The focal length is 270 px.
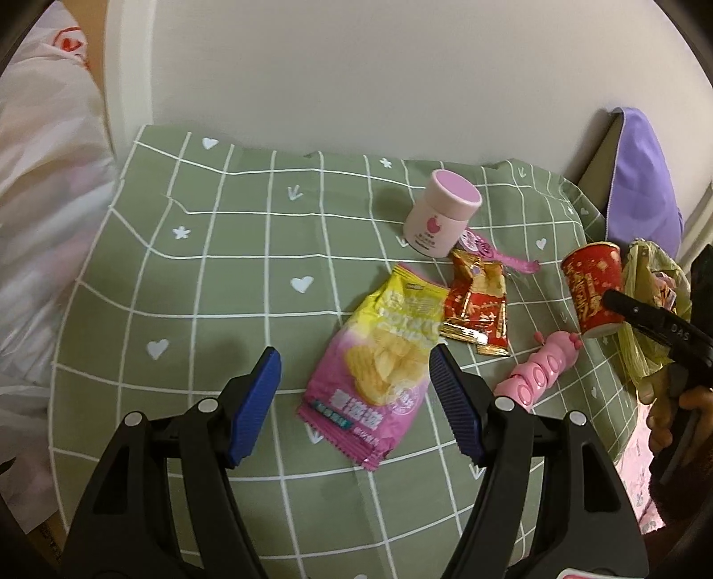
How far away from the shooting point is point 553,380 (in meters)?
0.17

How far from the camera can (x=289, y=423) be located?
13.2cm

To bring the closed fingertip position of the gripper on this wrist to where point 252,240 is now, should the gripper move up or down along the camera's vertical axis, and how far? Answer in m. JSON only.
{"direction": "up", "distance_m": 0.069}

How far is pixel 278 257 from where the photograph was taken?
0.20 meters

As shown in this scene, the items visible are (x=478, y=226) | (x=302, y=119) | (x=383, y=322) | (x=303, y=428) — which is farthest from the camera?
(x=478, y=226)

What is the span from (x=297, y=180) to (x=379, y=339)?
0.17m

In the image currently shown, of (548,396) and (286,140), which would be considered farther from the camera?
(286,140)

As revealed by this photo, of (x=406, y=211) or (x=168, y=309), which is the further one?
(x=406, y=211)

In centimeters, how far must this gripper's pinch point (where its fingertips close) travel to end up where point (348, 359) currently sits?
2.3

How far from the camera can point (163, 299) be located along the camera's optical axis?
150 millimetres

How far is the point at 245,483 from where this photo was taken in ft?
0.34

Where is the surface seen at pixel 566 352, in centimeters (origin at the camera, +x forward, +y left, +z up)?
(17.9, -18.6, -5.8)

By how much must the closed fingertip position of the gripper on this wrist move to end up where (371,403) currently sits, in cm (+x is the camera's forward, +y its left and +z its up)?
(0.8, -1.0, -2.9)

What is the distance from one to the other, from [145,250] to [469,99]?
1.120ft

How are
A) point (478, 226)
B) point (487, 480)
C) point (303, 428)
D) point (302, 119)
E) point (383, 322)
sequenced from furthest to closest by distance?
1. point (478, 226)
2. point (302, 119)
3. point (383, 322)
4. point (303, 428)
5. point (487, 480)

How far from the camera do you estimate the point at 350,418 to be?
13.7cm

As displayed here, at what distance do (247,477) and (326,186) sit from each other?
23.9 centimetres

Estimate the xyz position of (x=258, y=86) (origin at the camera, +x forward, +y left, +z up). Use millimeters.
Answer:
(191, 86, 183)

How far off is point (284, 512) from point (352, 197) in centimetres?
25.3

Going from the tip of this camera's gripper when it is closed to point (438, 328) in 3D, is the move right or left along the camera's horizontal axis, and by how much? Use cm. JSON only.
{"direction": "right", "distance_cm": 5.5}

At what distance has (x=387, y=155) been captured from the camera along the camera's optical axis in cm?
28.5

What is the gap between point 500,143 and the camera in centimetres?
28.2

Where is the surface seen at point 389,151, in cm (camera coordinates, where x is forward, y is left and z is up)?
(28.0, -4.1, 15.1)

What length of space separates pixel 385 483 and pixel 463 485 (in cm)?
5.3

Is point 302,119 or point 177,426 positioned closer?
point 177,426

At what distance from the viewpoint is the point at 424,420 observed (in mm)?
150

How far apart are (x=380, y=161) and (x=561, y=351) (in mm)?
261
